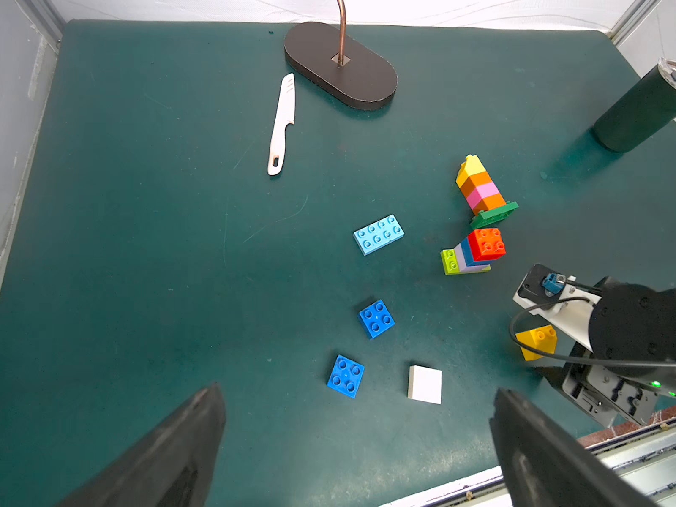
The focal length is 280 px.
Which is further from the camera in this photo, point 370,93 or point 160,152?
point 370,93

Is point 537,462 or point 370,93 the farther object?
point 370,93

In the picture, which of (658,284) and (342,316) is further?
(658,284)

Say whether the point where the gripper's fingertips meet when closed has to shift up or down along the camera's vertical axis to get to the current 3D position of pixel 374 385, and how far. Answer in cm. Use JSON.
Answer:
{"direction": "down", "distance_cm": 8.9}

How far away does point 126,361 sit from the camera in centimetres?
31.4

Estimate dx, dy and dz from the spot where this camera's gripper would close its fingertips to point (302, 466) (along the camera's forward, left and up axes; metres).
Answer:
(0.191, 0.041, -0.148)

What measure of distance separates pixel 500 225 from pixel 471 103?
230 millimetres

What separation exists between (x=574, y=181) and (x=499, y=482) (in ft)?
1.417

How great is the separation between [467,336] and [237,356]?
0.882 feet

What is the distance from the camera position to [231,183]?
398 mm

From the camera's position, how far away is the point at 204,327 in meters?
0.330

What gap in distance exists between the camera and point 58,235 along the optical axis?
0.359m

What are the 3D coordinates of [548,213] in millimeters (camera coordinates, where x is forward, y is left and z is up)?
(414, -326, 57)

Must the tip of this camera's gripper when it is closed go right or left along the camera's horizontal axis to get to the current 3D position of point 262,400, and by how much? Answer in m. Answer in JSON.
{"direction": "left", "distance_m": 0.085}

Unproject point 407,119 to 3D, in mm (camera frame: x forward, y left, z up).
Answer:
(463, -119, 211)

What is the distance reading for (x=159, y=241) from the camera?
363mm

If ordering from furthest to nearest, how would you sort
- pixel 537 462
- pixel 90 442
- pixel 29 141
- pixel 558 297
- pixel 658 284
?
1. pixel 29 141
2. pixel 658 284
3. pixel 90 442
4. pixel 558 297
5. pixel 537 462

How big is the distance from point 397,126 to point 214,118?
283 mm

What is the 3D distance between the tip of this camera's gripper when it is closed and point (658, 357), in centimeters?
22.1

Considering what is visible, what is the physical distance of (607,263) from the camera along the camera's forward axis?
0.390 m

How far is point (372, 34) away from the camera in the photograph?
53.8 centimetres

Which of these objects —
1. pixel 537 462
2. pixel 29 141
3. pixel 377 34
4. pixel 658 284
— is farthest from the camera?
pixel 377 34

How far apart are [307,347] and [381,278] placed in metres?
0.119

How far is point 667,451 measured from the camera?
1.016ft

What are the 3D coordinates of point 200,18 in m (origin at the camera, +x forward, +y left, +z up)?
(0.516, 0.243, 0.392)

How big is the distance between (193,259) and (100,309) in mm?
102

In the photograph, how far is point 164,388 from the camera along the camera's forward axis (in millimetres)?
306
